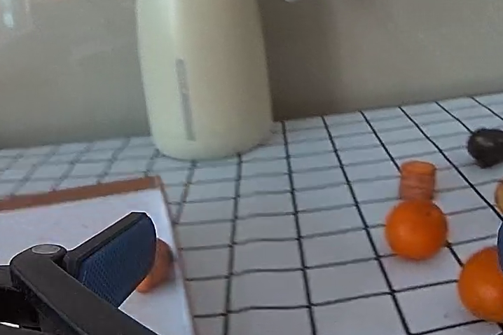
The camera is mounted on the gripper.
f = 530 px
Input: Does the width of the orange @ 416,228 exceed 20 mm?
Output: yes
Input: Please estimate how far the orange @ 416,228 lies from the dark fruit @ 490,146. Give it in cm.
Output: 16 cm
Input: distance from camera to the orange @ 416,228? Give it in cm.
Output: 31 cm
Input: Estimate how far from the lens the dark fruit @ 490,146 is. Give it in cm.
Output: 43 cm
